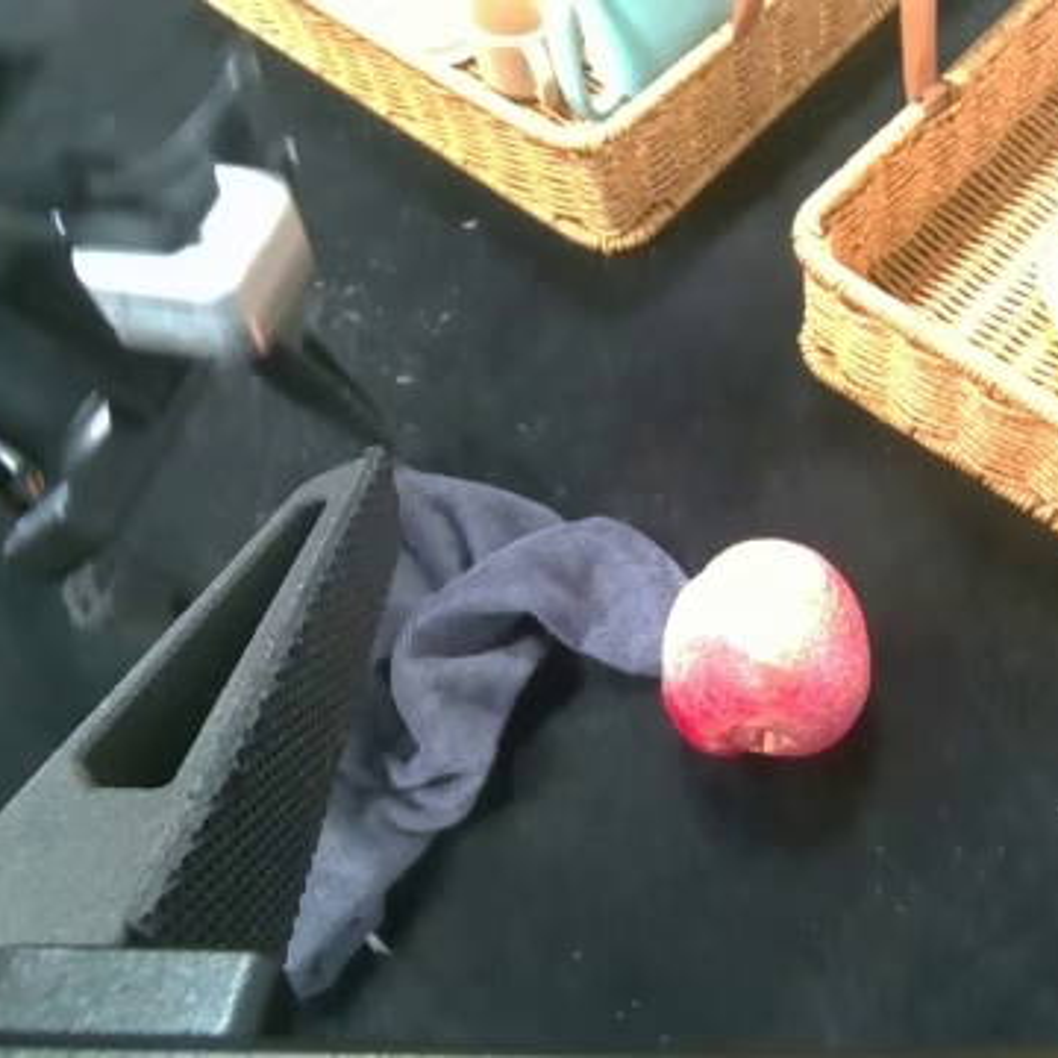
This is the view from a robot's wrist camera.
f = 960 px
What's the camera's distance to the grey cloth? Answer in a sentence.
Answer:
The grey cloth lies at roughly 13.5 inches from the camera.
What's the camera's distance to the peach at (x=768, y=633)? Answer in a sentence.
Answer:
The peach at (x=768, y=633) lies at roughly 11.4 inches from the camera.
Would the peach at (x=768, y=633) go between two walls 5 inches apart? Answer yes or no.
Answer:
Yes
